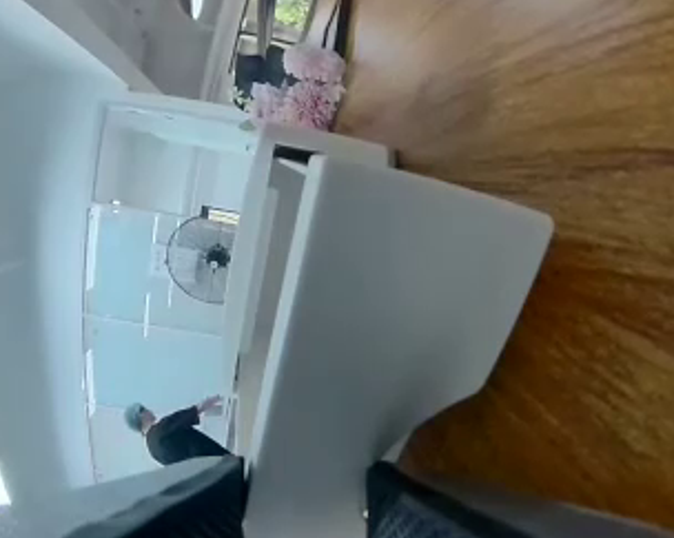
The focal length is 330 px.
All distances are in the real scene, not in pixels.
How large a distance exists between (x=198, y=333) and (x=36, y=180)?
7.290 feet

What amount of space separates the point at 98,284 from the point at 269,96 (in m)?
3.341

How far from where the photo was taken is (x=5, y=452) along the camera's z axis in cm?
245.3

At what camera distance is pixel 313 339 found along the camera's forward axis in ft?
0.270

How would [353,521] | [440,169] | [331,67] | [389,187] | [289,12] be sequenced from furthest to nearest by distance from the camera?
[289,12] > [331,67] > [440,169] > [353,521] > [389,187]

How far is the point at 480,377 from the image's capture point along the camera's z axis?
0.100 meters

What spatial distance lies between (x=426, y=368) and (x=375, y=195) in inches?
2.01

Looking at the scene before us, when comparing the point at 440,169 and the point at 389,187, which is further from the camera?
the point at 440,169

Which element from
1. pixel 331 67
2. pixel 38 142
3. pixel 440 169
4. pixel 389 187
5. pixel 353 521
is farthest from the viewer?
pixel 38 142

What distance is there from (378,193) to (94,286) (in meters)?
3.643

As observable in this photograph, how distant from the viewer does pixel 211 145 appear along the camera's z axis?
11.674 ft

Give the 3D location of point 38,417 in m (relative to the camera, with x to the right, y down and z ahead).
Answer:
(-3.607, 1.755, 2.916)

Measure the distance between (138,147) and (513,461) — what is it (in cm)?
406.7

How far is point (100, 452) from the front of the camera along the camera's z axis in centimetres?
316.6

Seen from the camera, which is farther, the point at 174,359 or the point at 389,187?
the point at 174,359

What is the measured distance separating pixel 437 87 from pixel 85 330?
12.579 feet

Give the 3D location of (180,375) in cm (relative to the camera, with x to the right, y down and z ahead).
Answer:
(-163.5, 110.9, 317.0)

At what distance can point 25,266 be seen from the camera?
2575 mm

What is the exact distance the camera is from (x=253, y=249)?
0.192m

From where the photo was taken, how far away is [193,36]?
4.585 metres

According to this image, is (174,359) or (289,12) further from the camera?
(289,12)

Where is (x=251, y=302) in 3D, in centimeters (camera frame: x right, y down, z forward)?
(-5.3, 2.0, 20.3)

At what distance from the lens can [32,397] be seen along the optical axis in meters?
2.812
